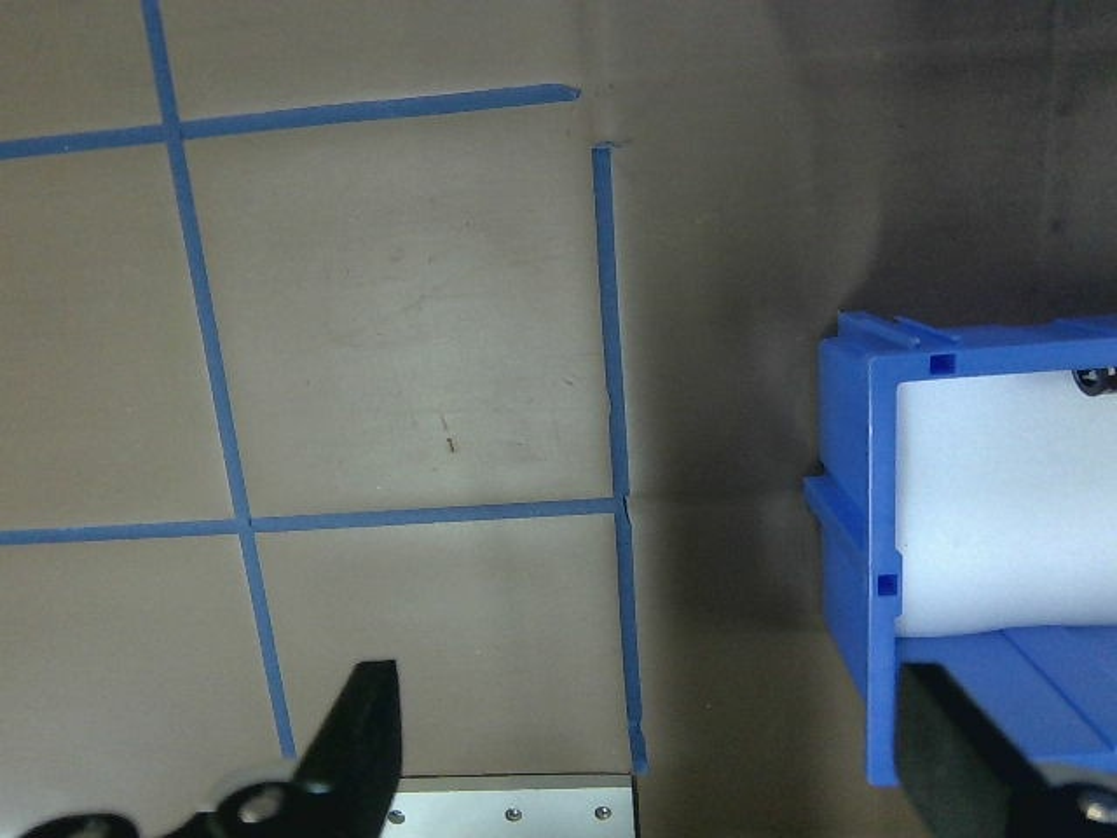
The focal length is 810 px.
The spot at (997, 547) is 2.9 centimeters above the table.
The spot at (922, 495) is 2.8 centimeters above the table.
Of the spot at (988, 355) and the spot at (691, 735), the spot at (988, 355) is higher.
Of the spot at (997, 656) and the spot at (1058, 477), the spot at (997, 656) is higher.
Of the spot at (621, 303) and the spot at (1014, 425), the spot at (621, 303) is lower.
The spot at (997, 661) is 6.1 centimeters above the table.
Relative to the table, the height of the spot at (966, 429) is 2.7 centimeters.
